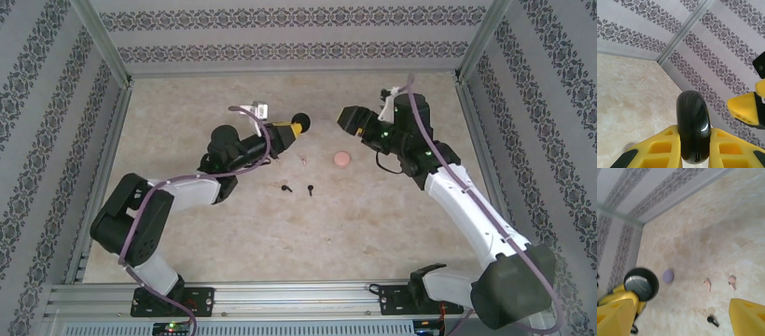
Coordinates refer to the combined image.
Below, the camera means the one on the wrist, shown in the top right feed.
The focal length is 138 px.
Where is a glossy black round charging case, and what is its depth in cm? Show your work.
Position in the image: (692, 122)
Endpoints: (678, 127), (710, 124)
Apparent size = sqrt((710 - 678)^2 + (127 - 124)^2) = 32 px
Physical size ≈ 1.9 cm
Distance = focal length * physical size / apparent size = 138 * 1.9 / 32 = 8.2 cm
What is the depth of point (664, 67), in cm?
80.9
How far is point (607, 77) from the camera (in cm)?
40.5
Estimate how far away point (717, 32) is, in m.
0.682
